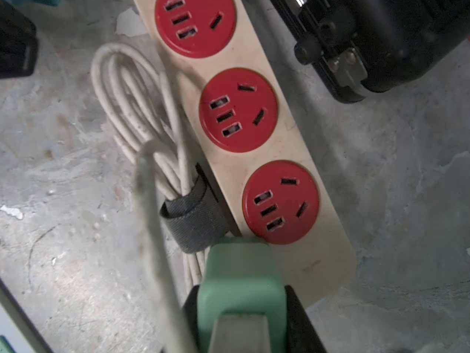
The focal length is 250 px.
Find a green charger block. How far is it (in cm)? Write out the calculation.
Position in the image: (239, 278)
Edges: (197, 311), (286, 310)
Size in the image = √((286 − 197)² + (311 − 310)²) = 89 px
Actual size ≈ 2.5 cm
Distance from the camera = focal length × actual size ÷ size in the image = 250 × 2.5 ÷ 89 = 7.0 cm
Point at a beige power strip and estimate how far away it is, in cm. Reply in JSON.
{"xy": [242, 112], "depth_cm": 11.2}
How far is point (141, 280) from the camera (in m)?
0.136
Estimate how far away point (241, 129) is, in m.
0.112
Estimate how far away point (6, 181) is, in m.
0.128
